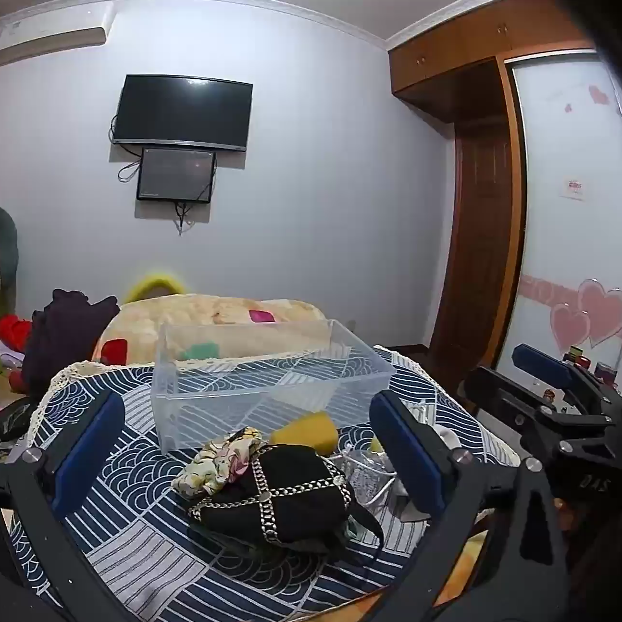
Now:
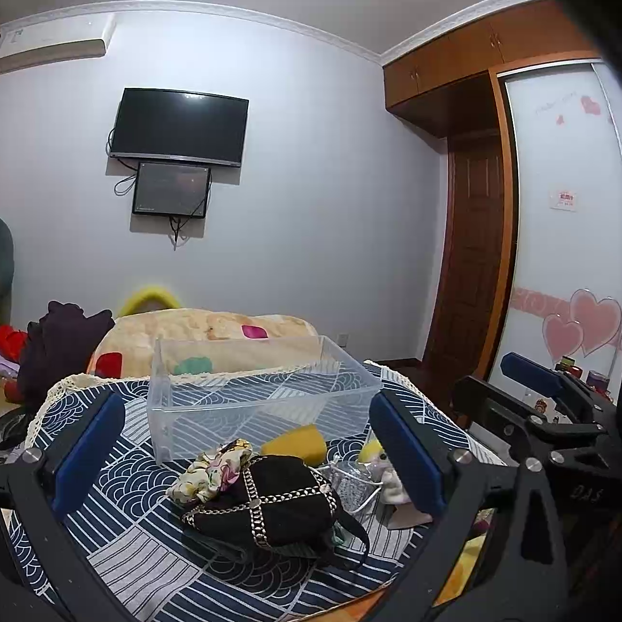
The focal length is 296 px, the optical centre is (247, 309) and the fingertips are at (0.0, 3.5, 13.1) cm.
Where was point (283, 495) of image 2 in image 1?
[295, 488]
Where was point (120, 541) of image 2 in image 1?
[124, 536]
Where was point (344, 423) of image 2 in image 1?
[356, 410]
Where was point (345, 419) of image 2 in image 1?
[356, 406]
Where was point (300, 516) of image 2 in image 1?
[312, 509]
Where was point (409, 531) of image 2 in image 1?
[422, 523]
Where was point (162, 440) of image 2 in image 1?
[167, 429]
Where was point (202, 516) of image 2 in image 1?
[209, 510]
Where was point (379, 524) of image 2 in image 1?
[391, 516]
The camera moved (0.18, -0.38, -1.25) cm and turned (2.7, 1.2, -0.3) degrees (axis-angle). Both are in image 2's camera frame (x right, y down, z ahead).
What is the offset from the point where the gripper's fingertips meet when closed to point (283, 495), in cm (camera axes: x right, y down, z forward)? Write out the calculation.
Same point in image 1: (295, 488)
Lens distortion: too large to triangulate
Estimated depth ≈ 16.7 cm
Right of the camera ≈ 2.4 cm
Down from the camera ≈ 12.4 cm
From the fingertips = (right, down, depth) - fingertips = (2.4, 12.4, 16.7) - (0.0, 3.5, 13.1) = (2.4, 8.9, 3.6) cm
Would closing now pinch that exact spot? no
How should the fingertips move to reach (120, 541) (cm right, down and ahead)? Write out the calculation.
Same point in image 1: (124, 536)
Lens distortion: too large to triangulate
Estimated depth ≈ 17.1 cm
Right of the camera ≈ -10.6 cm
Down from the camera ≈ 19.3 cm
From the fingertips = (right, down, depth) - fingertips = (-10.6, 19.3, 17.1) - (0.0, 3.5, 13.1) = (-10.6, 15.8, 4.0) cm
Would closing now pinch that exact spot? no
